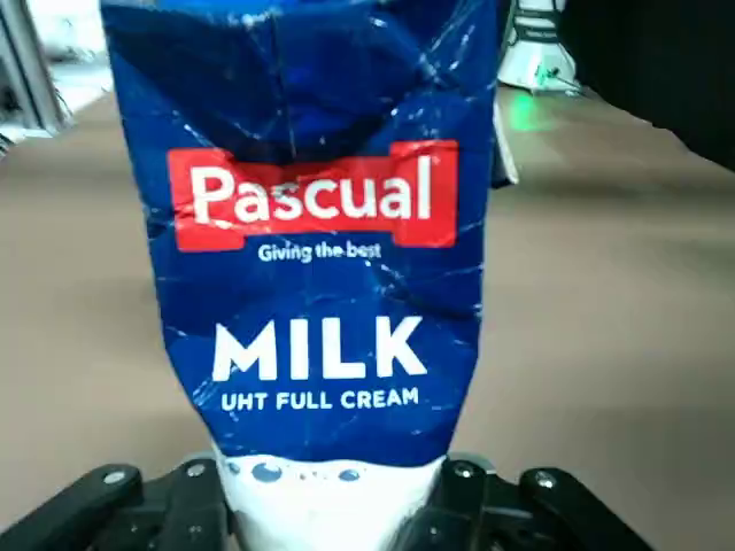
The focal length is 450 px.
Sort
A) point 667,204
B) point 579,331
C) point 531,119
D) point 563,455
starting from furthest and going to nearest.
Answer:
point 531,119 → point 667,204 → point 579,331 → point 563,455

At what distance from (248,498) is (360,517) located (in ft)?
0.07

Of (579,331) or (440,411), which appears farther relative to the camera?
(579,331)

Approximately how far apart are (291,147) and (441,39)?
1.13 inches

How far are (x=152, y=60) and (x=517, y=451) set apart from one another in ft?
0.99

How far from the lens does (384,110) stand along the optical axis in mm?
71

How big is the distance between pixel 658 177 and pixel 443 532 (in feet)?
2.69

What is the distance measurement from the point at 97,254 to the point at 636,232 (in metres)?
0.62

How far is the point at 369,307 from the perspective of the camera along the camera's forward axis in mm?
79

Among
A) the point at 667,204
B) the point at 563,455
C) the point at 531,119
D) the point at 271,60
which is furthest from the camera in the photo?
the point at 531,119

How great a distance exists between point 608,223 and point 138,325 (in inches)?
21.83

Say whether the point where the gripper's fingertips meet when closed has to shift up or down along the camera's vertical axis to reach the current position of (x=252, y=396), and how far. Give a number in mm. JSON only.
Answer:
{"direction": "up", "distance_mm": 30}

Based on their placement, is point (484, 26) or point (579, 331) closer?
point (484, 26)

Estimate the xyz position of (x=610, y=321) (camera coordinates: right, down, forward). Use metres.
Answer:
(0.225, 0.037, 0.413)

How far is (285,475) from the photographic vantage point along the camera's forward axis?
8.5 centimetres

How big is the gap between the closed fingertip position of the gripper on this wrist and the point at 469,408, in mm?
190

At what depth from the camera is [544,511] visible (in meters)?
0.10

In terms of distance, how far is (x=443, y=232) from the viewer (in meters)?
0.08

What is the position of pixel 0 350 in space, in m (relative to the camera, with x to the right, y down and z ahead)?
(-0.279, 0.052, 0.334)

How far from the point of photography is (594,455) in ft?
0.98

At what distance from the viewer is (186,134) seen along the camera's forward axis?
0.07 meters

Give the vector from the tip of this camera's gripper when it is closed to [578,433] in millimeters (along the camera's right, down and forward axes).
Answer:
(155, 56, 155)

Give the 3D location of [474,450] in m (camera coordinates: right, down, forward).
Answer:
(0.070, 0.112, 0.295)

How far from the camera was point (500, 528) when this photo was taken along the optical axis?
94 millimetres

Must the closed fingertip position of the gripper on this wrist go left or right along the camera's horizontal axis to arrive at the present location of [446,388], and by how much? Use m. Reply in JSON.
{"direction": "right", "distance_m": 0.023}

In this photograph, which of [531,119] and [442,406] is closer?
[442,406]

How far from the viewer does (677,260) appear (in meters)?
0.51
